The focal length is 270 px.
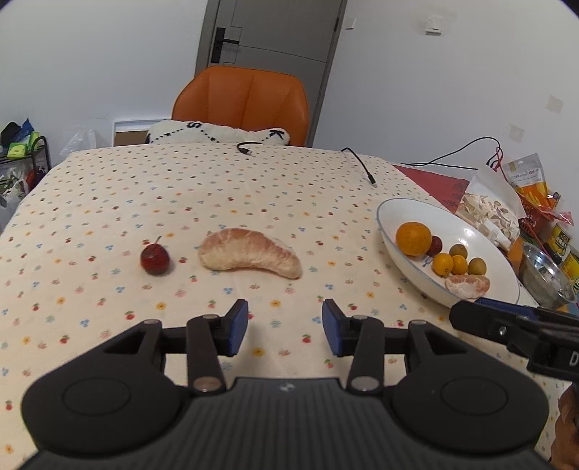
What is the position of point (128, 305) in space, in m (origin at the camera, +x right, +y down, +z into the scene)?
(-0.119, 0.048, 0.172)

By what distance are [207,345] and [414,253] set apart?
0.26m

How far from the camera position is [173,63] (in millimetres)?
1228

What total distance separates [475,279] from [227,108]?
2.975 ft

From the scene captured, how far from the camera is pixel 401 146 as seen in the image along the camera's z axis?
1141 millimetres

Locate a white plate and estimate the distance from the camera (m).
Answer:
(481, 253), 0.304 m

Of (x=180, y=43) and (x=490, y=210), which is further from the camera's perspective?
(x=180, y=43)

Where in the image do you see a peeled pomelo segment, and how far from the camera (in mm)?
[250,254], 229 mm

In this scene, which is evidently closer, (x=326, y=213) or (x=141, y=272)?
(x=141, y=272)

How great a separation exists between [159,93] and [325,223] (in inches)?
61.02

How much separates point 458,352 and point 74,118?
191.5 cm

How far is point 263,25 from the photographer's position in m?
1.25

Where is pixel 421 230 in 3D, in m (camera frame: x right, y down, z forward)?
(0.148, -0.012, 0.272)

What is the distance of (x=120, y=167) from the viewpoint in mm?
348

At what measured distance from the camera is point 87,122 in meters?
1.20

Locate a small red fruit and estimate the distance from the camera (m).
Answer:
(155,257), 0.194 m

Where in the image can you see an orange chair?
[242,105]

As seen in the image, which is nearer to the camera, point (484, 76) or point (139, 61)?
point (484, 76)

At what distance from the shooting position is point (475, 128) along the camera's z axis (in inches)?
30.13

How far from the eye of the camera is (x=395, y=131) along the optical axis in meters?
1.17

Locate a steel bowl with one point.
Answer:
(546, 278)

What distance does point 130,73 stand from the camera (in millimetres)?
1155
